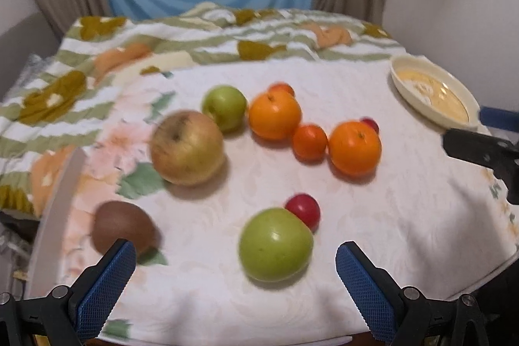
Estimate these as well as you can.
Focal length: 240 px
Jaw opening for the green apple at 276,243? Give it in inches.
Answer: 2.1 inches
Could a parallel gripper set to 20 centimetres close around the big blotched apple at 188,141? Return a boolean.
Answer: True
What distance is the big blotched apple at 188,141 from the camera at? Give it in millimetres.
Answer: 196 millimetres
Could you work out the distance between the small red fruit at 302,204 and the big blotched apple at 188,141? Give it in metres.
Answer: 0.108 metres
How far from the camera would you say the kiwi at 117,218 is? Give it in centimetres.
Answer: 17.8 centimetres
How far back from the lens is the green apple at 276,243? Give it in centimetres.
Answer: 14.9 centimetres
